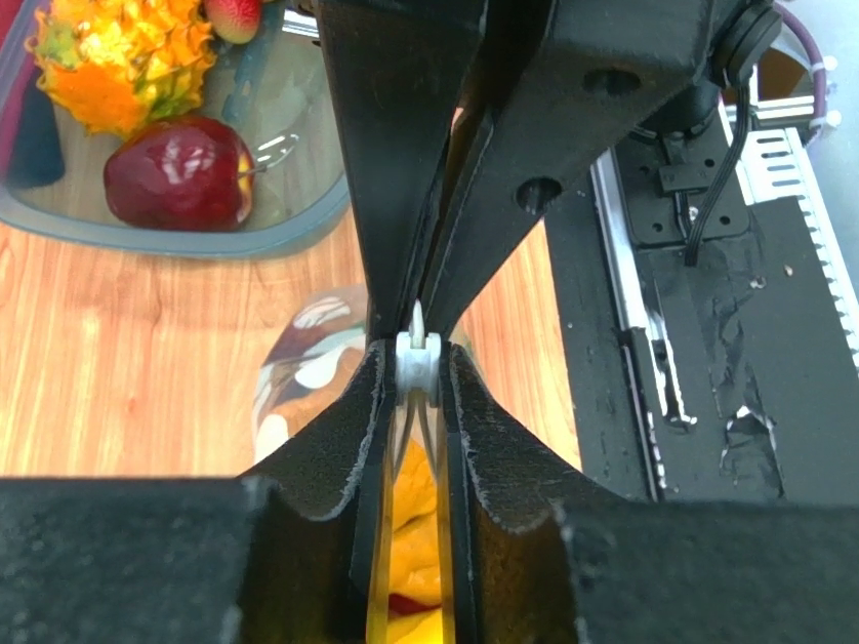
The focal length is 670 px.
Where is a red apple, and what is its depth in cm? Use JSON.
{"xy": [177, 175], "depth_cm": 38.0}
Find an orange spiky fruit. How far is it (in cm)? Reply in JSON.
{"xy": [120, 44], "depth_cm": 38.0}
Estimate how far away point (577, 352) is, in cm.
39.7
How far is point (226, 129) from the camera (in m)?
0.402
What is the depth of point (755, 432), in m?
0.357
